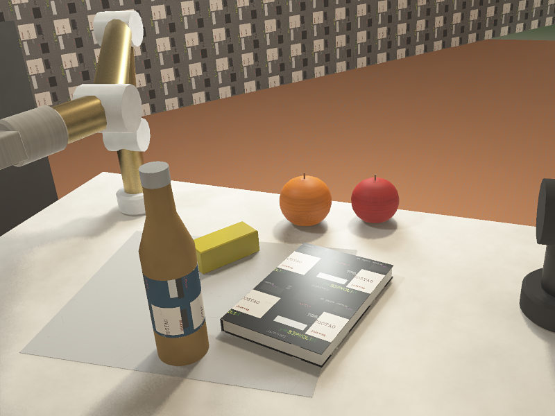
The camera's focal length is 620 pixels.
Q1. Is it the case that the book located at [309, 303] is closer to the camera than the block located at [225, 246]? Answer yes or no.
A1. yes

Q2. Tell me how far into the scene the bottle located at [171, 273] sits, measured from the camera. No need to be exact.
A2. 0.64 m

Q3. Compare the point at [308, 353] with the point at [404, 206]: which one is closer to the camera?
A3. the point at [308, 353]

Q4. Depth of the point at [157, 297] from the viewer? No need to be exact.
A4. 0.65 m

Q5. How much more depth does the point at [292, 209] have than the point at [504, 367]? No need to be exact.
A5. 0.27 m

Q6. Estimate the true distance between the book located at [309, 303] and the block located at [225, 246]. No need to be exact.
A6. 0.17 m

